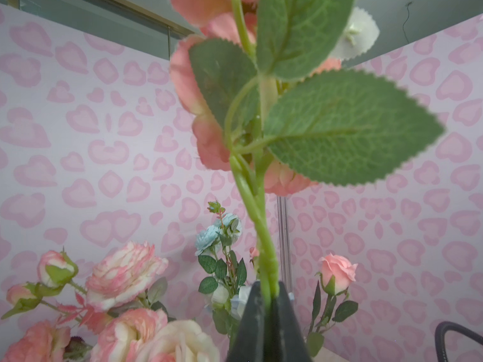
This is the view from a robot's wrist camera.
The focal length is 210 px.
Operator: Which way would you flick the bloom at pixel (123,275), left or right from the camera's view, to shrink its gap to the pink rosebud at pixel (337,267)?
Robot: right
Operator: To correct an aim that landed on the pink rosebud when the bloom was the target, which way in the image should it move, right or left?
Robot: left
